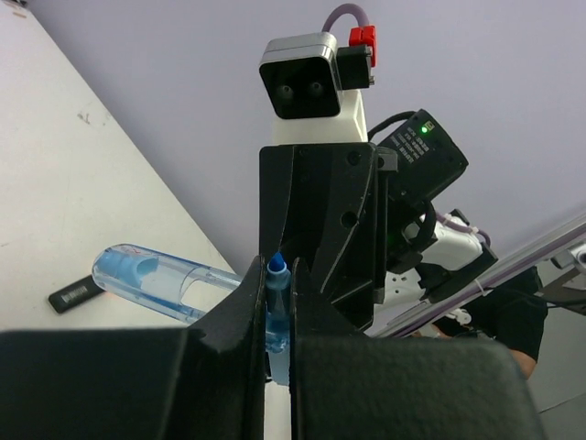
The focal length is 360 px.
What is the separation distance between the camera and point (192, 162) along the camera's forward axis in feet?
2.60

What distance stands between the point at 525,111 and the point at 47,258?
821 mm

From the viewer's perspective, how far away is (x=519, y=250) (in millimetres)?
740

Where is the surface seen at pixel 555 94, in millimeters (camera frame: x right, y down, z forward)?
(486, -242, 669)

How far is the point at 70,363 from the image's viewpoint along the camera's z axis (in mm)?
35

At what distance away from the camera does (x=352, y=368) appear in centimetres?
3.6

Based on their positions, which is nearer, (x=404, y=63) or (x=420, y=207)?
(x=420, y=207)

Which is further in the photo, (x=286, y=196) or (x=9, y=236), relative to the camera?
(x=9, y=236)

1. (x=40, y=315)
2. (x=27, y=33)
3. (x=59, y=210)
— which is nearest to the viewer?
(x=40, y=315)

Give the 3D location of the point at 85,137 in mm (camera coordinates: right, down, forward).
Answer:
(-372, -149, 617)

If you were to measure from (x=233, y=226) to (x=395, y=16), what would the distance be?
54.1cm

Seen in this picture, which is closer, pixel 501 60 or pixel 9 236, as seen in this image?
pixel 9 236

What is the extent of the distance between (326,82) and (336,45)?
0.068 feet

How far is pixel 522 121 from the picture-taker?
68.7 cm

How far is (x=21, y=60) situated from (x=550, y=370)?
2.57 m

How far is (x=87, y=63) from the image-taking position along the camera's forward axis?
0.76 meters

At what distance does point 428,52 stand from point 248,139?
0.40 meters

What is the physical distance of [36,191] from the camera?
45.7cm

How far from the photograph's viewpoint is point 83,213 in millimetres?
509

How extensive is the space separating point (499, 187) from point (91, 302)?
2.440ft

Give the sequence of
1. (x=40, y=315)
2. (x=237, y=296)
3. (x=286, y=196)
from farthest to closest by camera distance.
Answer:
(x=40, y=315) > (x=286, y=196) > (x=237, y=296)

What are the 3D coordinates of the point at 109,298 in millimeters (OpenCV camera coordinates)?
(-245, 98, 459)

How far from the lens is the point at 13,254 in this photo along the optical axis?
0.38 metres
